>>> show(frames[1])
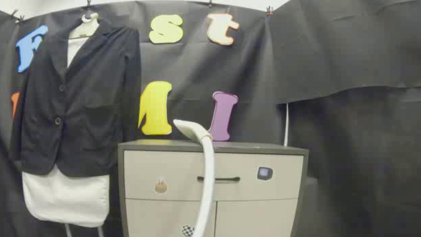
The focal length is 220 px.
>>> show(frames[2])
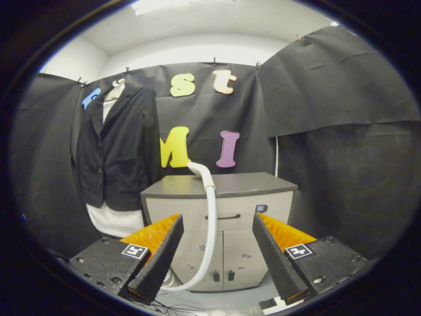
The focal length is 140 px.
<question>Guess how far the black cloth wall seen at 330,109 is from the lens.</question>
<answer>17.3 inches</answer>
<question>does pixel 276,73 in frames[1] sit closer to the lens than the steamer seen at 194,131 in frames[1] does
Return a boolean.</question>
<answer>false</answer>
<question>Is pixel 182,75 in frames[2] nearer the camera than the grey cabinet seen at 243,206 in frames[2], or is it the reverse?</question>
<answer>the grey cabinet seen at 243,206 in frames[2]</answer>
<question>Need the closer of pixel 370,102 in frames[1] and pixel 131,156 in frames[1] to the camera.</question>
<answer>pixel 131,156 in frames[1]</answer>
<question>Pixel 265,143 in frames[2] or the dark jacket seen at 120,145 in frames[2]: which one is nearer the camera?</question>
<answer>the dark jacket seen at 120,145 in frames[2]</answer>
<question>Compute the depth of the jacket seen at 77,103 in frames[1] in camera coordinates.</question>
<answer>23.5 inches</answer>
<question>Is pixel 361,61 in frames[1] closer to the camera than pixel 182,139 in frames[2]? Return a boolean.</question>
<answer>true</answer>
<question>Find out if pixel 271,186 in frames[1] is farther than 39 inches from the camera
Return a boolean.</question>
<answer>false</answer>
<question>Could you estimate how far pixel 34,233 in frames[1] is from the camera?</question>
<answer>36.0 inches</answer>
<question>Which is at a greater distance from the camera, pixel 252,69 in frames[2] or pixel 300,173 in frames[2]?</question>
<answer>pixel 252,69 in frames[2]</answer>
